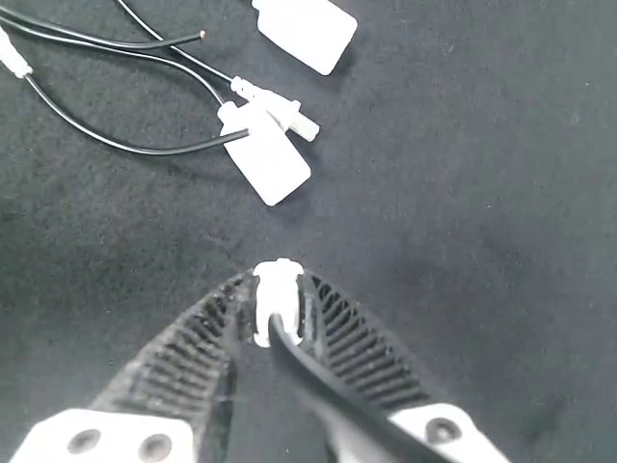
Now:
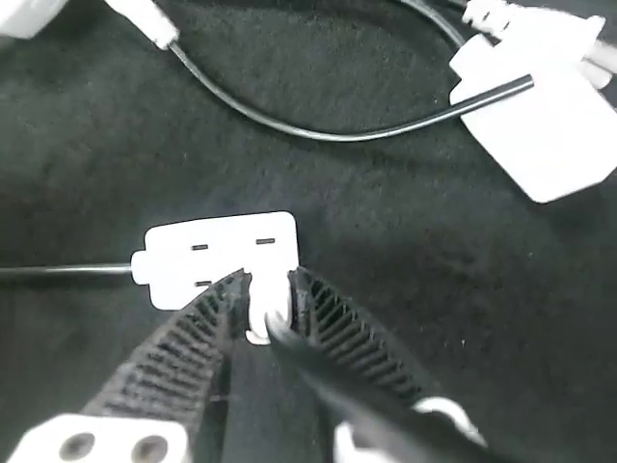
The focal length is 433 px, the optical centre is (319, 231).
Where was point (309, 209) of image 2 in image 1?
[122, 197]
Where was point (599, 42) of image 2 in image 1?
[299, 114]
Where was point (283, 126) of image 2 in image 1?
[109, 141]
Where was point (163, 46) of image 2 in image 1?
[20, 76]
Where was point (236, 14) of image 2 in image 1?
[78, 61]
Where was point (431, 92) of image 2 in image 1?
[209, 130]
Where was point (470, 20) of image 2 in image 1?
[236, 90]
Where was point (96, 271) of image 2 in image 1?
out of view
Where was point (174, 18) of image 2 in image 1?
[29, 59]
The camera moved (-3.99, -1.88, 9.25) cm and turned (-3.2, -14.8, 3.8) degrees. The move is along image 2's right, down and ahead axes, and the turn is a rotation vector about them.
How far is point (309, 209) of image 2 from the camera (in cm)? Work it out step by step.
In image 1: (122, 197)
Lens distortion: small
Without the rotation = (122, 197) rotated by (3.2, 14.8, -3.8) degrees = (242, 185)
Parallax in x = 242 − 309 = -67 px
Pixels from centre = 242 − 319 = -77 px
Depth = (focal length × move right − pixels from centre × move ahead) ÷ parallax = (433 × (-3.99) − (-77) × 9.25) ÷ (-67) = (-1727.67 − (-712.25)) ÷ (-67) = -1015.42 ÷ (-67) = 15.2 cm
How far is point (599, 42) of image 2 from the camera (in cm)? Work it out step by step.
In image 1: (299, 114)
Lens distortion: small
Without the rotation = (299, 114) rotated by (3.2, 14.8, -3.8) degrees = (404, 83)
Parallax in x = 404 − 599 = -195 px
Pixels from centre = 404 − 319 = 85 px
Depth = (focal length × move right − pixels from centre × move ahead) ÷ parallax = (433 × (-3.99) − 85 × 9.25) ÷ (-195) = (-1727.67 − 786.25) ÷ (-195) = -2513.92 ÷ (-195) = 12.9 cm
